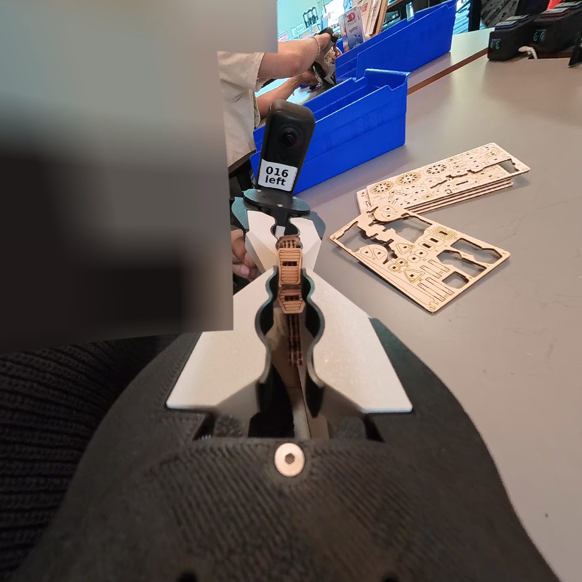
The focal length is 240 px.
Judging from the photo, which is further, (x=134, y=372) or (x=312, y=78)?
(x=312, y=78)

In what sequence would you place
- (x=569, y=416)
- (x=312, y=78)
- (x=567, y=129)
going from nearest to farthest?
(x=569, y=416), (x=567, y=129), (x=312, y=78)

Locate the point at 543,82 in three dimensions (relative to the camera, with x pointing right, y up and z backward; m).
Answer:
(0.412, 0.339, -0.397)

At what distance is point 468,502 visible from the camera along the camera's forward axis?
1.74 inches

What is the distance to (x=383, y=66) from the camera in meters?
0.701

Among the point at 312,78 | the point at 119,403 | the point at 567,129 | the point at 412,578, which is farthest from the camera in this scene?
the point at 312,78

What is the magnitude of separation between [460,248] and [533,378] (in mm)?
136

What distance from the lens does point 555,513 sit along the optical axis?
4.82 inches

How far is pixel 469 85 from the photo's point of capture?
50.7cm

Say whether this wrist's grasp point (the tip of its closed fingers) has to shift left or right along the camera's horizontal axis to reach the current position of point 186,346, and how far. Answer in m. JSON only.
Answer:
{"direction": "left", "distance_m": 0.035}

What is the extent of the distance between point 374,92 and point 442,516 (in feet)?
1.635

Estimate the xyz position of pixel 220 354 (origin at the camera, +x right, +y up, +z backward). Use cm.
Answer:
(-2.3, -2.0, -7.8)

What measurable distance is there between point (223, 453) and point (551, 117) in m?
0.536

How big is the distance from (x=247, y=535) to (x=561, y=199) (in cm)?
36.4

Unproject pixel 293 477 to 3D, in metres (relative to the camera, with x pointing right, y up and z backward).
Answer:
(0.001, -0.037, -0.048)

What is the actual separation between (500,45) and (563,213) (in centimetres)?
55.6

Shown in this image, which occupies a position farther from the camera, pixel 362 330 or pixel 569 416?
pixel 569 416

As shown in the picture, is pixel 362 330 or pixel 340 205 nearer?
pixel 362 330

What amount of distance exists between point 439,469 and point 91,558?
6.4cm

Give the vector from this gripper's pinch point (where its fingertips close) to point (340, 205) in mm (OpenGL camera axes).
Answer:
(81, 126, -248)

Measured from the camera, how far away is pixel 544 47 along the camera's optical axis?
0.456 metres

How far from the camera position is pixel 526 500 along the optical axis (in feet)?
0.422

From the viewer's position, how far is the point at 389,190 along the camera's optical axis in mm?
350

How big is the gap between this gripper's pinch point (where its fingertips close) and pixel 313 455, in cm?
11.3

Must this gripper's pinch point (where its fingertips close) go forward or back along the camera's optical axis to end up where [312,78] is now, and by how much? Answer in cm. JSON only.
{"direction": "forward", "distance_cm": 76.5}

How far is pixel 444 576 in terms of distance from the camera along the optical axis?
0.037 m

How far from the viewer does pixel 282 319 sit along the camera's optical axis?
278 mm
